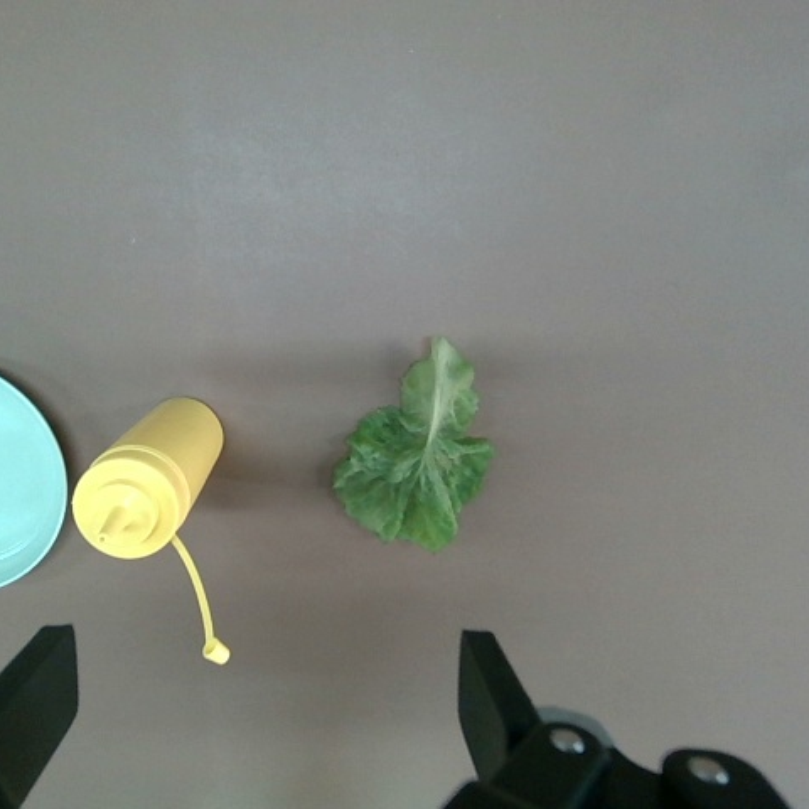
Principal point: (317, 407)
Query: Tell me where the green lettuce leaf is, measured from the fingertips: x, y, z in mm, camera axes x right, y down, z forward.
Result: 85, -12, 352
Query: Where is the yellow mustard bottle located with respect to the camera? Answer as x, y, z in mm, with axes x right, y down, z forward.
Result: -100, 49, 360
